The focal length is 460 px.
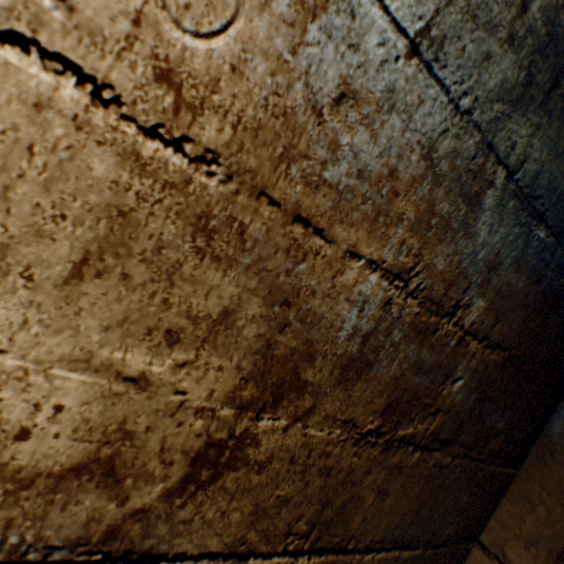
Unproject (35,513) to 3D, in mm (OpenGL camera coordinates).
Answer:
(-354, -330, -653)

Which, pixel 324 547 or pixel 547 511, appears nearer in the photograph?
pixel 324 547

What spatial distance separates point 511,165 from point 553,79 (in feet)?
0.64

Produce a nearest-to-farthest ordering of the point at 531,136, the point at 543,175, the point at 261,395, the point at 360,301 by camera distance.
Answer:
the point at 261,395
the point at 360,301
the point at 531,136
the point at 543,175

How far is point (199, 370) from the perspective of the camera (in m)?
0.73

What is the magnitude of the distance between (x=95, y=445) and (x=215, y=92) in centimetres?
53

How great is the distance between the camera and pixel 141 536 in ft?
2.58

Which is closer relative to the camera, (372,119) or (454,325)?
(372,119)

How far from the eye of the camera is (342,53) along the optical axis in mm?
668

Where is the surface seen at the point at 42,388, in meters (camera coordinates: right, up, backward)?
(-0.31, -0.14, -0.59)

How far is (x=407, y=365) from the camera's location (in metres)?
1.07

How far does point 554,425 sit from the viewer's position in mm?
1722

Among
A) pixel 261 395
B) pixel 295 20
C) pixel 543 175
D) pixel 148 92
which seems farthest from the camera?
pixel 543 175

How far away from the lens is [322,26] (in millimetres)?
633

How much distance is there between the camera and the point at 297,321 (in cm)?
81

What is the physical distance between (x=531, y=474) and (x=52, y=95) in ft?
6.30

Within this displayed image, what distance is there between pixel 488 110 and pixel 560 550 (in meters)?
1.48

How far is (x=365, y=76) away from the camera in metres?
0.71

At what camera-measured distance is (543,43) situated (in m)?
0.93

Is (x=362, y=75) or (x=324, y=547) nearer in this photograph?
(x=362, y=75)

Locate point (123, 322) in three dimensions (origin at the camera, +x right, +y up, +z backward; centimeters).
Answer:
(-22, -6, -62)

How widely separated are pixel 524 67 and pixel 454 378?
0.74 metres

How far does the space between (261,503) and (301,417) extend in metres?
0.20
